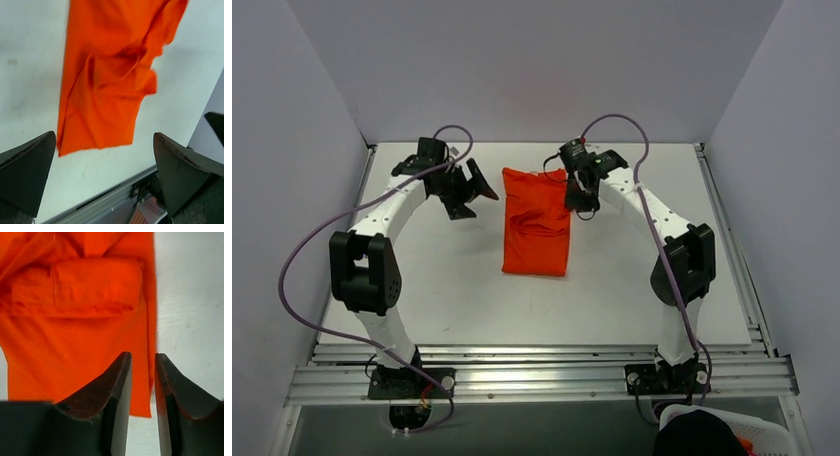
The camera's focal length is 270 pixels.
**How far should I advance the hand so its fingertips are level with the t-shirt at (63, 280)? Round it.**
10cm

**Does aligning the hand with the t-shirt at (63, 280) involve moving right? Answer yes or no.**
no

